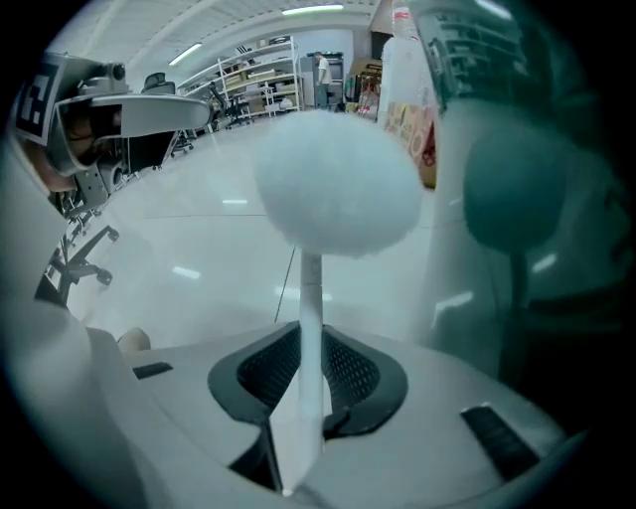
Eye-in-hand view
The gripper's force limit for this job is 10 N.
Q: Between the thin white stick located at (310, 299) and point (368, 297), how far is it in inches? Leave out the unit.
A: 7.2
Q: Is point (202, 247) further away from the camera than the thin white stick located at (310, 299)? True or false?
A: True.
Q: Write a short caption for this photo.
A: Fluffy white duster in a bright workshop
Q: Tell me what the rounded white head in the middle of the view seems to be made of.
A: It seems to be made of a soft, fluffy material such as cotton or fleece.
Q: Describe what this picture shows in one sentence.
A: A fisheye view shows a fluffy white puff on a white stick standing in front of a gripper, with a bright workshop with shelves, chairs and a person in the background.
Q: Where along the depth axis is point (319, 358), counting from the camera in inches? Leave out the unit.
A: 3.8
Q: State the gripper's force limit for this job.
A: The gripper's force limit is 10 N.
